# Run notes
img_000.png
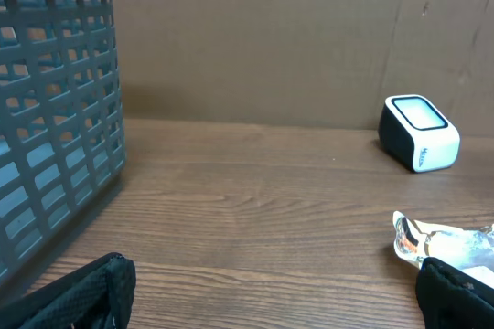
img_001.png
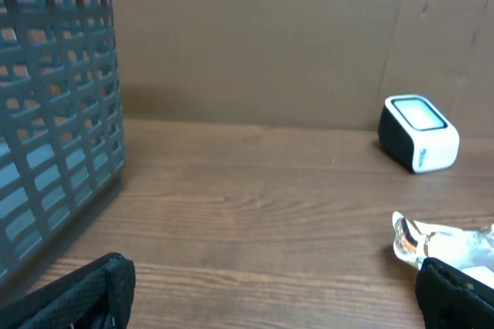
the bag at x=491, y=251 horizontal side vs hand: right
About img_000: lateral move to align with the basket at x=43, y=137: left by 0.193 metres
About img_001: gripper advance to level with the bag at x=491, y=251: 0.157 metres
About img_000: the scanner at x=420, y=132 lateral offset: right by 0.229 metres
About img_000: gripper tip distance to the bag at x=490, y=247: 0.307 metres
